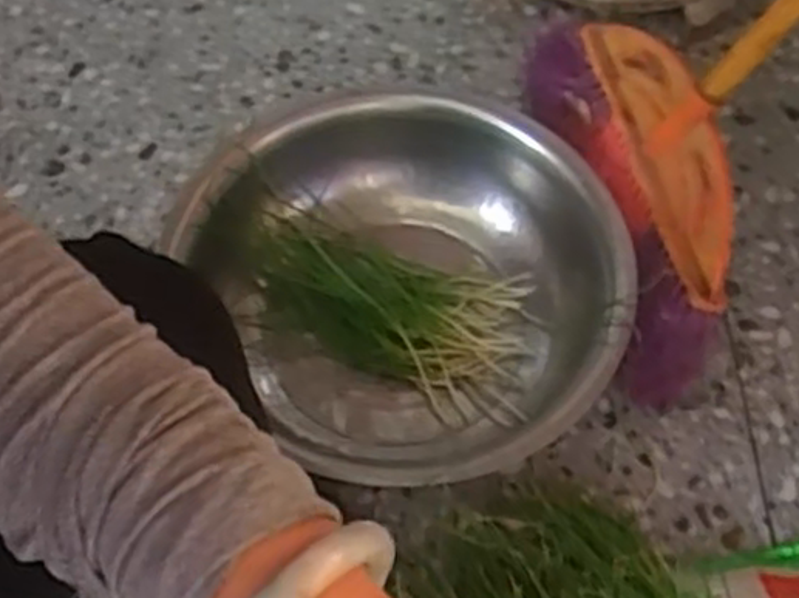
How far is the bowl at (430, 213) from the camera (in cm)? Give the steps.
Endpoints: (161, 250), (632, 250)
Real size ~ 36.9 cm
Size in the image = 632 - 161 = 471 px
Focal length ~ 1010 px
Depth = focal length * real size / size in the image = 1010 * 36.9 / 471 = 79.1 cm
